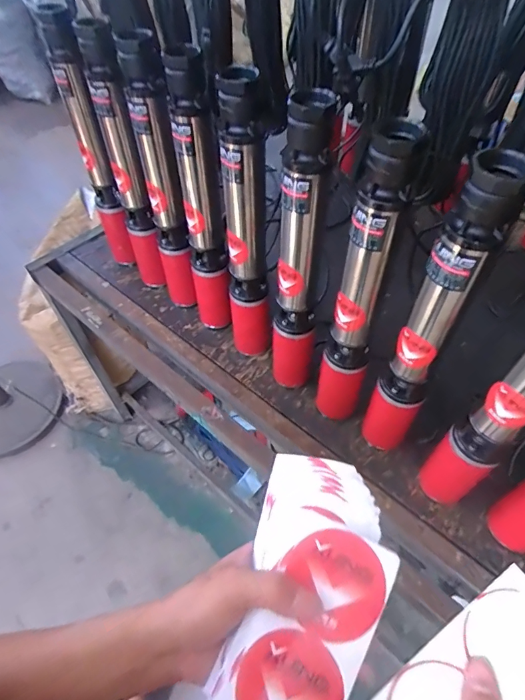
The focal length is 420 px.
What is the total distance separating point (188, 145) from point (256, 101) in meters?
0.153

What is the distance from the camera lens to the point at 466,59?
1.661ft

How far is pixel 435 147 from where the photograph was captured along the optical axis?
58.6 cm

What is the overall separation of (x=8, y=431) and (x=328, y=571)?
168.9 centimetres

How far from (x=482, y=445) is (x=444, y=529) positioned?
185mm

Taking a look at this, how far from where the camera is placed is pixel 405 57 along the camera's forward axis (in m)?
0.555

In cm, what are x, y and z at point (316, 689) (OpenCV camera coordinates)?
(3.4, 21.1, 26.2)

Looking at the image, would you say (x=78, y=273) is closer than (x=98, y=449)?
Yes

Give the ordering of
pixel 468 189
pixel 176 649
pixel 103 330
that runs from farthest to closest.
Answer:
pixel 103 330, pixel 468 189, pixel 176 649

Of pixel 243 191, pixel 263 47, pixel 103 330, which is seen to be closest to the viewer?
pixel 243 191

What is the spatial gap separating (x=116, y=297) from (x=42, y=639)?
809 mm

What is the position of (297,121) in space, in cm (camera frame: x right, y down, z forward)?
(3.9, -25.6, 47.2)

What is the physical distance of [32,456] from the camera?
1596 millimetres

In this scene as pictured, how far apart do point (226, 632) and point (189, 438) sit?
138.1 centimetres

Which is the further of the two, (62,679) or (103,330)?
(103,330)

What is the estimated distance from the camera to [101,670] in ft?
0.984

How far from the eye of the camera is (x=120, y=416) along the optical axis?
5.519 ft

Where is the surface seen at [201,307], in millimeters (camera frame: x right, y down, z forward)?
(-141, -100, 978)

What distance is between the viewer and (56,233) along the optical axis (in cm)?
138.9

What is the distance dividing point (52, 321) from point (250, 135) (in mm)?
998

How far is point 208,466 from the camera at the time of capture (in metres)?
1.593

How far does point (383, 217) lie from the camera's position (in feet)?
1.531

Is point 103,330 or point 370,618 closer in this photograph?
point 370,618
